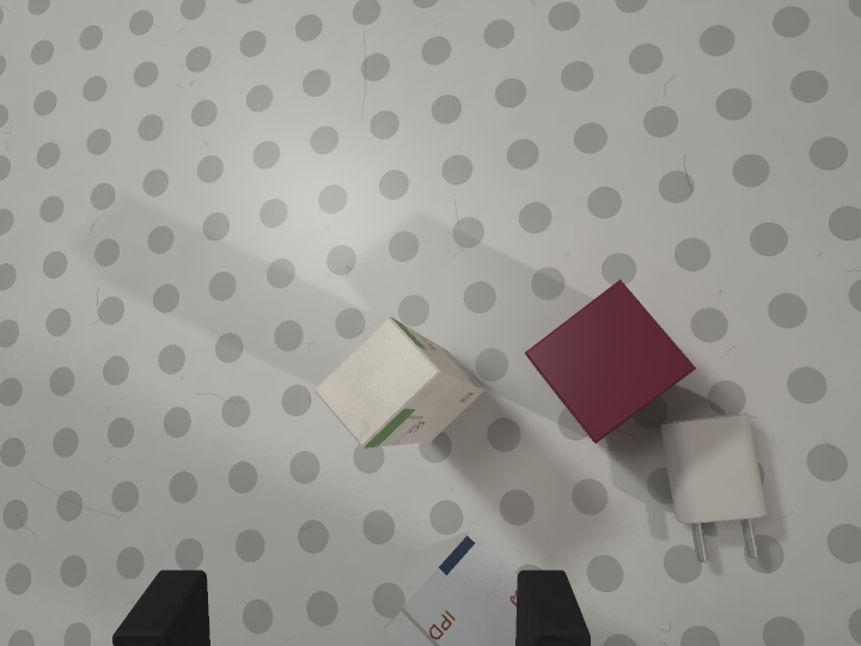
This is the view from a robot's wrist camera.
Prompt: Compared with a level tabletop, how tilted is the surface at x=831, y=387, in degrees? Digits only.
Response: 0

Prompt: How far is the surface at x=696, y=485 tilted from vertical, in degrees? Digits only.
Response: 84

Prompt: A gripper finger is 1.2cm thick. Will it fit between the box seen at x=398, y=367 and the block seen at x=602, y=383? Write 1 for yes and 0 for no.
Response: 1

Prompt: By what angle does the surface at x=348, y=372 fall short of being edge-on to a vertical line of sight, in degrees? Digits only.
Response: 90

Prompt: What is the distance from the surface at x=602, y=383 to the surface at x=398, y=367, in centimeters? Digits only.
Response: 7.6

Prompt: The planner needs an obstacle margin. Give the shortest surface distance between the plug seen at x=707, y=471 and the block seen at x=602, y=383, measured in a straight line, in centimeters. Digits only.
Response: 1.1

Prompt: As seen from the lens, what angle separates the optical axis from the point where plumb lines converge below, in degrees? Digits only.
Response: 15

